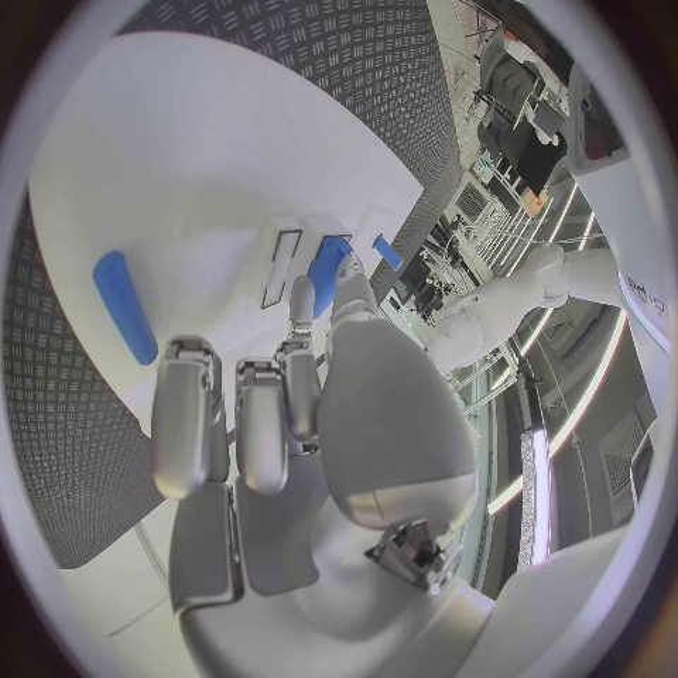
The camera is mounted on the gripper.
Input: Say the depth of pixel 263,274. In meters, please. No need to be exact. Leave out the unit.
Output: 0.12
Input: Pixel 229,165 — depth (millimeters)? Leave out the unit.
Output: 63
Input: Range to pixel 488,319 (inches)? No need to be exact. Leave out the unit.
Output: 12
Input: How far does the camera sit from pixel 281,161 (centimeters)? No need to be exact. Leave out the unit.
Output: 8
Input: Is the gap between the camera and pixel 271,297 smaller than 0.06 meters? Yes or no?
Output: No.
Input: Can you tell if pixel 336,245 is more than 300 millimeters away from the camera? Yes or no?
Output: No.
